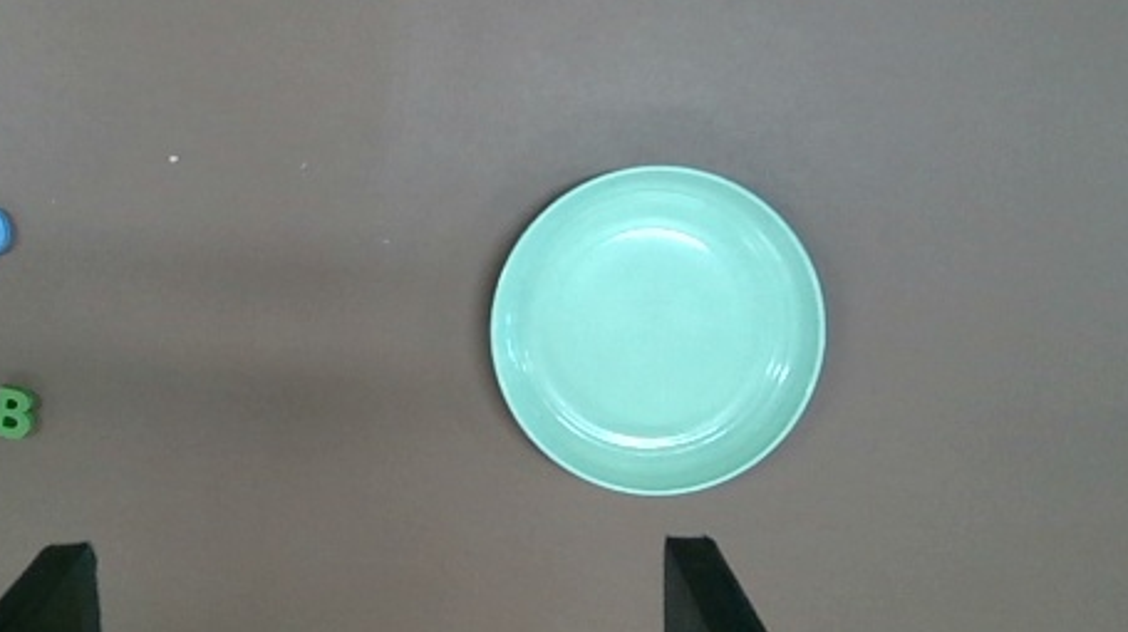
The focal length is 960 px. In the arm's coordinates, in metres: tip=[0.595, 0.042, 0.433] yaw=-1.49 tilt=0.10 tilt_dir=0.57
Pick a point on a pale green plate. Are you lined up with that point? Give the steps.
Pale green plate: at (655, 301)
Going straight down, the gripper lands at: (455, 286)
Offset right in the picture ≈ 0.123 m
Offset up in the picture ≈ -0.010 m
Picture right, in the arm's axes = (cos(yaw), sin(yaw)) = (cos(-1.49), sin(-1.49)) = (0.081, -0.997)
Picture up, in the arm's axes = (-sin(yaw), cos(yaw)) = (0.997, 0.081)
Move = offset right * picture right + offset up * picture up = 0.123 * (0.081, -0.997) + (-0.010) * (0.997, 0.081) = (0.000, -0.123) m
Goal = tip + move = (0.595, 0.042) + (0.000, -0.123) = (0.595, -0.081) m
Length of the move = sqrt(0.000^2 + (-0.123)^2) = 0.123 m
Lined up (within 0.02 m)? 0.123 >= 0.02, so no
